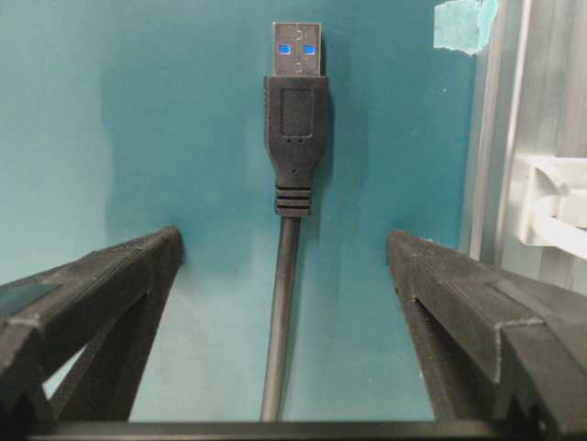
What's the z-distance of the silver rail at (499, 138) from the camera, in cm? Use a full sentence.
The distance between the lens and the silver rail at (499, 138) is 13.5 cm.
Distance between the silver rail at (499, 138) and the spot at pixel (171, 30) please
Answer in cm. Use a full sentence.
The straight-line distance between the silver rail at (499, 138) and the spot at pixel (171, 30) is 8.1 cm.
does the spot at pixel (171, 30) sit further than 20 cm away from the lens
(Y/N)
N
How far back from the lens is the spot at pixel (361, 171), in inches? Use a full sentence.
The distance between the lens and the spot at pixel (361, 171) is 6.2 in.
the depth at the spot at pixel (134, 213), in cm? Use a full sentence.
The depth of the spot at pixel (134, 213) is 15.9 cm.
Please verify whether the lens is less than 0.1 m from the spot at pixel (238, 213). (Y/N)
N
